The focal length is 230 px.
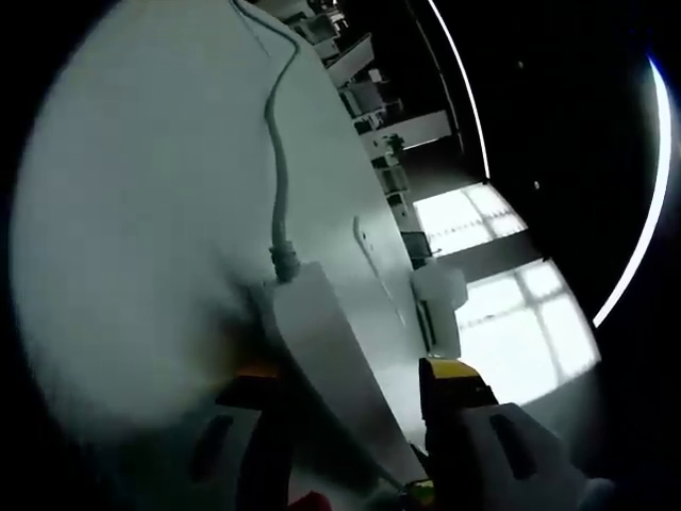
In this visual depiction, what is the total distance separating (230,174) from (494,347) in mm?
2824

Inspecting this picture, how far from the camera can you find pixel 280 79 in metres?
0.209

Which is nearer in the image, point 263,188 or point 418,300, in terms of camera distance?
point 263,188

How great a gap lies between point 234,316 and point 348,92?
2.869 meters

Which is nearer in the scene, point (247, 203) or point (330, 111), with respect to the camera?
point (247, 203)

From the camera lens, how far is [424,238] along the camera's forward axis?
2707mm

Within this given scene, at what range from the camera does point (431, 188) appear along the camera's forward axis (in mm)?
4654

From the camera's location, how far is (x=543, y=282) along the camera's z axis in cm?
220.7

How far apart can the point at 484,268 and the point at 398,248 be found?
255.9cm

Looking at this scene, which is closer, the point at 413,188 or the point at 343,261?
the point at 343,261

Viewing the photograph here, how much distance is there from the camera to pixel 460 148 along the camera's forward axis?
191.17 inches

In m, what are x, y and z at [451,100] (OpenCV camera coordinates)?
(2.190, -3.542, 3.871)

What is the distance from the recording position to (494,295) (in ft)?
8.191

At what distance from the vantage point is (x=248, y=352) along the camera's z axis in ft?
0.313

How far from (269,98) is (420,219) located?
4197 mm

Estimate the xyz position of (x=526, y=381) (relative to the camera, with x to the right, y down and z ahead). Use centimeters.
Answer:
(186.0, 138.2, 160.9)

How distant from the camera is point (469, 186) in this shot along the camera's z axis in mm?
4188

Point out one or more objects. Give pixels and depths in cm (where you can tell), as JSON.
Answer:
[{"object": "white table", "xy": [138, 213]}, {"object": "white power strip", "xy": [325, 351]}, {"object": "white box-like fitting", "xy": [438, 303], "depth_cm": 88.1}]
